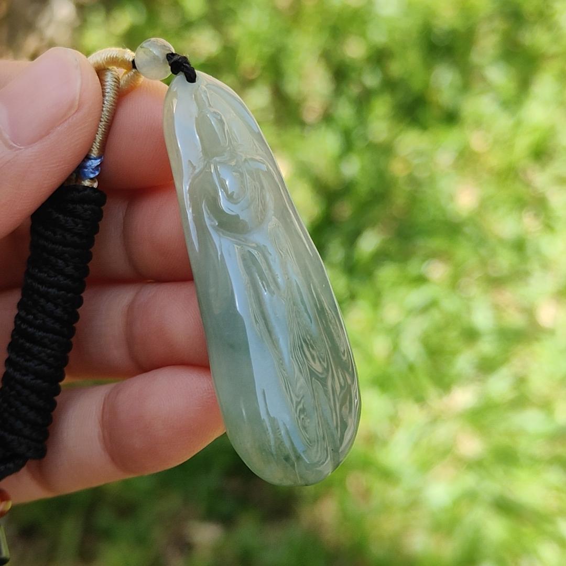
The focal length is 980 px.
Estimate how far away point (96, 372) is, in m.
0.167
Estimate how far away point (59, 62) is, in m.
0.135
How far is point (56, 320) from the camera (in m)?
0.143
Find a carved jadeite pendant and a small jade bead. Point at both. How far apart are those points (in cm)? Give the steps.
Carved jadeite pendant: at (259, 291), depth: about 13.6 cm
Small jade bead: at (153, 58), depth: about 14.0 cm
Gap in the image plane: about 3.7 cm
Depth gap = 14.0 - 13.6 = 0.4 cm
Distance = sqrt(gap in the image plane^2 + depth gap^2) = sqrt(3.7^2 + 0.4^2) = 3.7 cm
